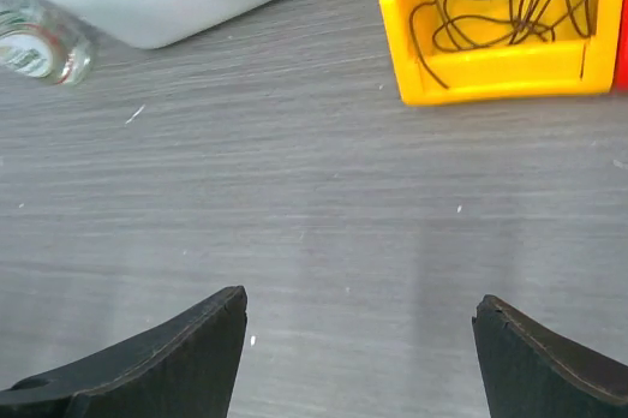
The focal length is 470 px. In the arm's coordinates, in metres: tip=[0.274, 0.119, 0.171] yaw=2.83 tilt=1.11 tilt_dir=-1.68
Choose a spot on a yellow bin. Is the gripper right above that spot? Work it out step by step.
Yellow bin: at (480, 29)
Spot straight below the gripper: (456, 321)
Offset right in the picture ≈ 0.024 m
Offset up in the picture ≈ 0.189 m
Picture right, in the arm's axes = (cos(yaw), sin(yaw)) = (cos(2.83), sin(2.83)) = (-0.952, 0.307)
Picture up, in the arm's axes = (-sin(yaw), cos(yaw)) = (-0.307, -0.952)
Move = offset right × picture right + offset up × picture up = 0.024 × (-0.952, 0.307) + 0.189 × (-0.307, -0.952) = (-0.081, -0.173) m
Target = tip + move = (0.274, 0.119) + (-0.081, -0.173) = (0.193, -0.054) m
Distance to move = √((-0.081)² + (-0.173)²) = 0.191 m
Lined up (within 0.02 m)? 0.191 ≥ 0.02, so no
